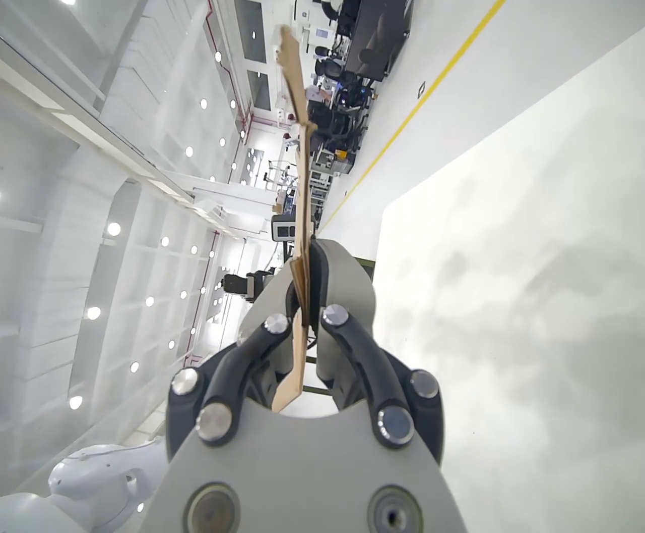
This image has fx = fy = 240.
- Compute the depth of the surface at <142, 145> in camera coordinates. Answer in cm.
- 408.2 cm
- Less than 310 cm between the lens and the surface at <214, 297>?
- no
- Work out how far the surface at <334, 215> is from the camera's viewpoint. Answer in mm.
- 4288 mm
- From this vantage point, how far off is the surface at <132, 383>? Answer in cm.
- 494.9 cm
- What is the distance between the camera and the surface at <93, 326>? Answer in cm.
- 408.9 cm
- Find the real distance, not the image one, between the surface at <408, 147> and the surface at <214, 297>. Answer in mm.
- 6871 mm
